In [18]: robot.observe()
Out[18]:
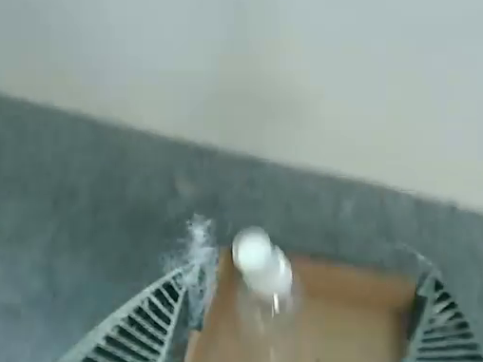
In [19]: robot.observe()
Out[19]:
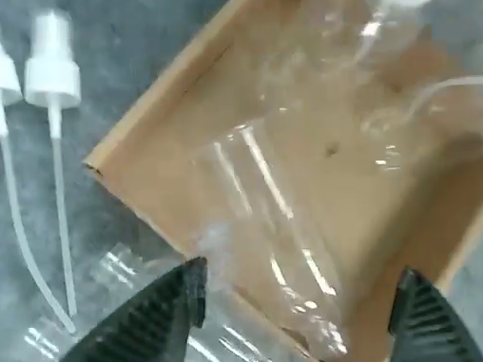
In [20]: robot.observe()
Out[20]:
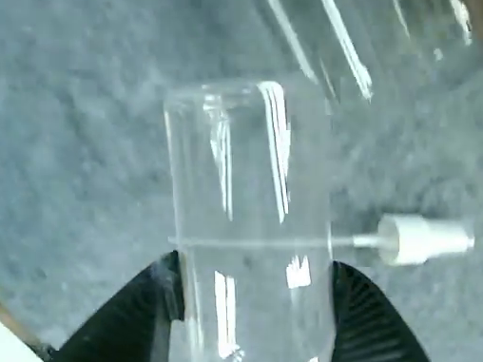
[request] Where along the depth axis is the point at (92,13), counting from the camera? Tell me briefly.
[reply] Depth: 173 mm.
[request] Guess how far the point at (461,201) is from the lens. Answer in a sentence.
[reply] The camera is 218 mm from the point at (461,201).
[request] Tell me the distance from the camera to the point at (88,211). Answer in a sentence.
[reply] Its depth is about 198 mm.
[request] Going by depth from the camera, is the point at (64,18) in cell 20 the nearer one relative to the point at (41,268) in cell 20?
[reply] Yep.
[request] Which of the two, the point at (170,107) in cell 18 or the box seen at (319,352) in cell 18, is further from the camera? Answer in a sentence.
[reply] The point at (170,107) in cell 18, it's more distant.
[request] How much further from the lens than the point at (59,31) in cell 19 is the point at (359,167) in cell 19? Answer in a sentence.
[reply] That's about 41 mm.
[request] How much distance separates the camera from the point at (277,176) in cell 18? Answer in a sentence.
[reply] The depth is 401 mm.
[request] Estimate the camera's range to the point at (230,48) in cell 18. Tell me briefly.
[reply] Roughly 337 mm from the viewpoint.
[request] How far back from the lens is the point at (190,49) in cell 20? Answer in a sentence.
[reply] I'd say 181 mm.
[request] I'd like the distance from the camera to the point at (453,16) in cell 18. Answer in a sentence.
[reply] It's about 254 mm away.
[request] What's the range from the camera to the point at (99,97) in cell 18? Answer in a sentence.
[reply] I'd say 445 mm.
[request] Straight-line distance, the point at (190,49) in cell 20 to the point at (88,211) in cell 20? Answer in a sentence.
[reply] I get 87 mm.
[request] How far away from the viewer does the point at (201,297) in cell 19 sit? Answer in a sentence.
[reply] It's 117 mm away.
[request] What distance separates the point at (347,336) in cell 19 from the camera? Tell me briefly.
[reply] Somewhere near 212 mm.
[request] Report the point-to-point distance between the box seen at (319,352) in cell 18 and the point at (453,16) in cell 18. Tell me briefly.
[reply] About 233 mm, straight-line.
